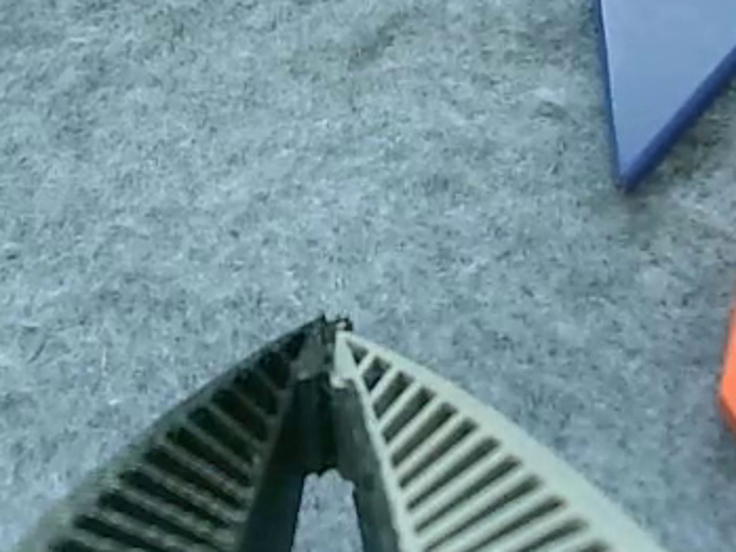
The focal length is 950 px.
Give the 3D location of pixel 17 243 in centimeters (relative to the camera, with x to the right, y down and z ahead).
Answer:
(-6.9, -0.7, 19.0)

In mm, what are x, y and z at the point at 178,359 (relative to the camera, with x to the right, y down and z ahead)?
(-34, 15, 174)

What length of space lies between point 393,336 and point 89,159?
7.4 cm

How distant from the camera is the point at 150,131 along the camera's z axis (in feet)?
0.620

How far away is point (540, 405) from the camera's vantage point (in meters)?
0.155

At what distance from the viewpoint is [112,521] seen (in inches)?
3.62

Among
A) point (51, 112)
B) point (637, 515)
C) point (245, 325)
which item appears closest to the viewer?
point (637, 515)

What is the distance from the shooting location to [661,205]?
6.19 inches

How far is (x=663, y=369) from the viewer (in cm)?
15.1

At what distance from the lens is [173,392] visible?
173 mm

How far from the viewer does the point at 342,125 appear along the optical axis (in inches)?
6.98

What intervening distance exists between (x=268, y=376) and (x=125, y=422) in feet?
0.213

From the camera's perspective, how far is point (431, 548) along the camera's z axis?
0.289 feet

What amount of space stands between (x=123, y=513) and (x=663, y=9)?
11.8 cm

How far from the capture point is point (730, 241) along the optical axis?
153mm

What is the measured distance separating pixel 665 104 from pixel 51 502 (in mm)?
127

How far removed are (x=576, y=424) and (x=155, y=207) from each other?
3.49 inches

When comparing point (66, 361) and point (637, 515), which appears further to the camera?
point (66, 361)

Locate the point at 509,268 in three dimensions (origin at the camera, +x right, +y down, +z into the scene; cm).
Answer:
(2.4, -0.1, 16.2)

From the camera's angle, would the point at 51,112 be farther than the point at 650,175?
Yes

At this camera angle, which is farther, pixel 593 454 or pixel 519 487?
pixel 593 454

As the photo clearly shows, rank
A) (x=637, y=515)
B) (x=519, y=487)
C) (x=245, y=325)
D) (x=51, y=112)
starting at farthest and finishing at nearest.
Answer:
1. (x=51, y=112)
2. (x=245, y=325)
3. (x=637, y=515)
4. (x=519, y=487)
